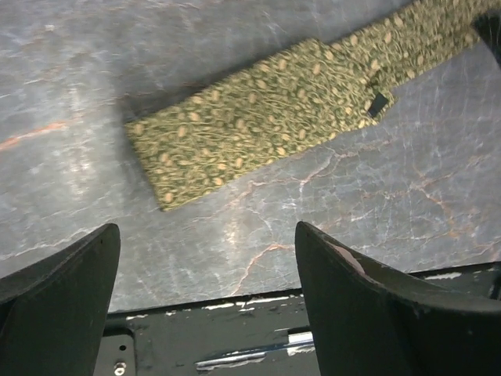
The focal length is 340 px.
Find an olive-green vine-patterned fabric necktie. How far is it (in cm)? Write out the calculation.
Position in the image: (293, 101)
Edge pixels: (311, 39), (349, 130)
Size in the image = sqrt((349 - 311)^2 + (130 - 39)^2) = 99 px
Physical size: about 8.2 cm
Distance = focal length * physical size / size in the image = 340 * 8.2 / 99 = 28.2 cm
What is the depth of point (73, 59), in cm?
23.3
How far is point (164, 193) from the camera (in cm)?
24.5
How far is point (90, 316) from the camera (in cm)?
11.2
